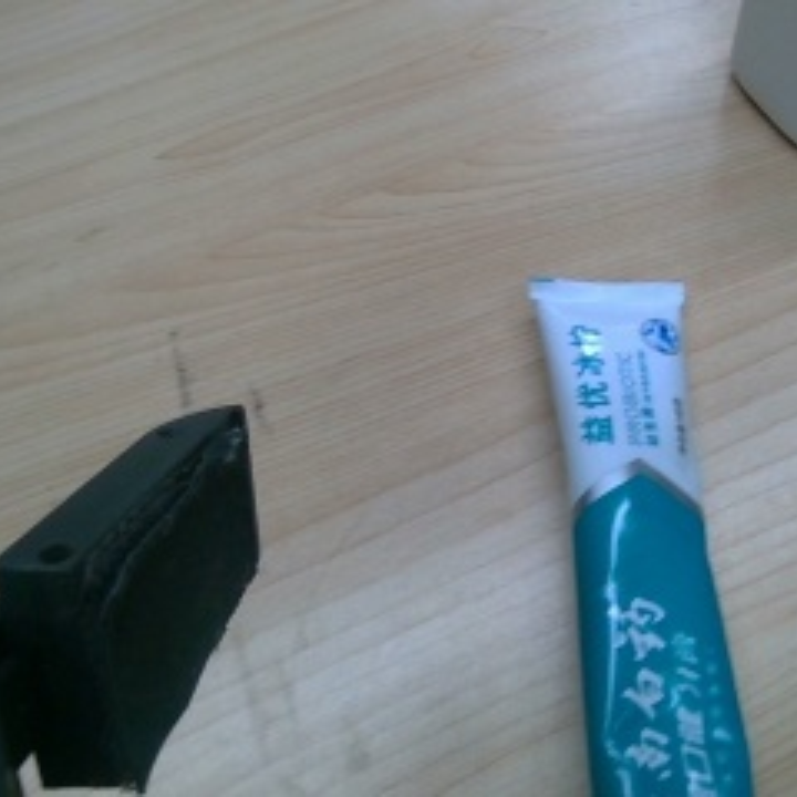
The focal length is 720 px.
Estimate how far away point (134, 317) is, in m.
0.237
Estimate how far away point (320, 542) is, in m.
0.198
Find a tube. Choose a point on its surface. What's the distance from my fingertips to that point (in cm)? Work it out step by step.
Where the fingertips would meet: pixel (539, 446), depth ≈ 11.4 cm
Tube: pixel (665, 738), depth ≈ 15.0 cm
Forward = object depth - fingertip depth = 15.0 - 11.4 = 3.6 cm
Right of the fingertips ≈ 3.0 cm
Down from the fingertips ≈ 6.4 cm
Straight-line distance = sqrt(forward^2 + right^2 + down^2) = sqrt(3.6^2 + 3.0^2 + 6.4^2) = 7.9 cm
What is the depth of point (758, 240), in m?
0.233
